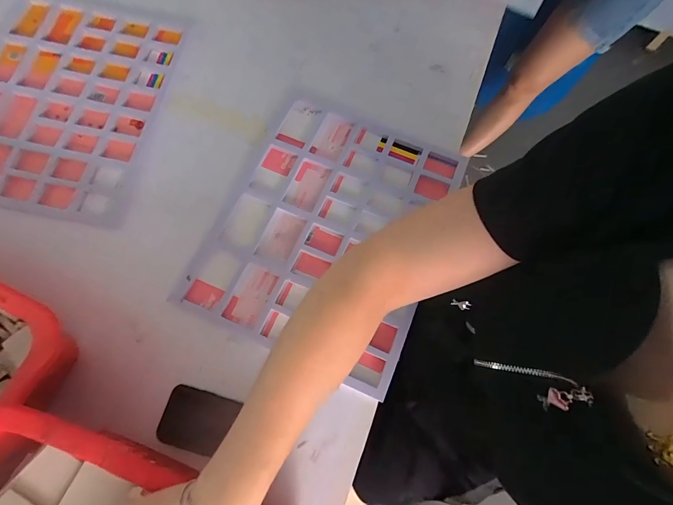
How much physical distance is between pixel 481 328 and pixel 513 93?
1051 mm

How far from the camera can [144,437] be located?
0.47 metres

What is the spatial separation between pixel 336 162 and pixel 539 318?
15.68 inches

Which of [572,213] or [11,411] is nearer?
[572,213]

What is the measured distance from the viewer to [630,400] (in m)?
0.20

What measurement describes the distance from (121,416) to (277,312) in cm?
24.9

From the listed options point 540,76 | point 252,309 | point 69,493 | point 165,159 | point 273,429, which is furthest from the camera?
point 540,76

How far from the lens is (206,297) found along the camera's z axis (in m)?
0.53

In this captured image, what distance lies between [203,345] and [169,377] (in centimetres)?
6.2

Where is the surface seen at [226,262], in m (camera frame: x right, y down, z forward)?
(-0.174, 0.016, 0.550)

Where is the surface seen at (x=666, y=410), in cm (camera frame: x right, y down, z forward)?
(17.6, 8.4, 19.0)

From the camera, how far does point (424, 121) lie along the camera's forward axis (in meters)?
0.97

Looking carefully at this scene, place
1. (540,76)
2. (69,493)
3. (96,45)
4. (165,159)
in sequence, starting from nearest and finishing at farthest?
1. (69,493)
2. (165,159)
3. (96,45)
4. (540,76)

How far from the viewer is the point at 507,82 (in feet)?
3.65

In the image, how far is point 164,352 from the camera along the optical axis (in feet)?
1.67

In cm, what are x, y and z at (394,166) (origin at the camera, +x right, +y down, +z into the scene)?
(10.2, -15.1, 61.2)

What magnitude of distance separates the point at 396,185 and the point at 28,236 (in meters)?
0.60

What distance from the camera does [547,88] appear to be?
1139mm

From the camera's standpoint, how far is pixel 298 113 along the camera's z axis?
0.63 meters

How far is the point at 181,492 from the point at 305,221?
0.39 metres

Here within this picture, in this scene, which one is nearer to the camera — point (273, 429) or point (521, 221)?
point (273, 429)

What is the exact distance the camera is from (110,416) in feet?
1.56
